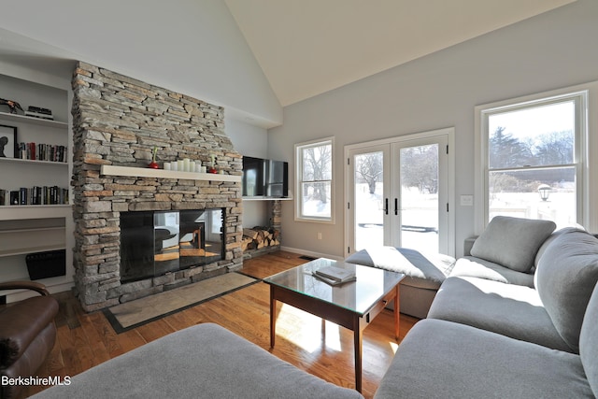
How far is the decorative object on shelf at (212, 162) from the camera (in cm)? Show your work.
Edge pixels: (212, 154), (212, 173)
Actual size ≈ 26.7 cm
Size in the image = 173 - 154 = 19 px
Focal length ≈ 240 px
Depth = focal length · actual size / size in the image = 240 · 26.7 / 19 = 337.3 cm
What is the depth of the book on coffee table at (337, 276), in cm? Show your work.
Edge pixels: (312, 272), (356, 279)
Actual size ≈ 33.2 cm
Size in the image = √((356 - 312)² + (279 - 272)²) = 45 px
Depth = focal length · actual size / size in the image = 240 · 33.2 / 45 = 177.1 cm
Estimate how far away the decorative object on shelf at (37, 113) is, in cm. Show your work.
Edge pixels: (24, 111), (53, 116)
Actual size ≈ 33.4 cm
Size in the image = √((53 - 24)² + (116 - 111)²) = 29 px
Depth = focal length · actual size / size in the image = 240 · 33.4 / 29 = 276.4 cm
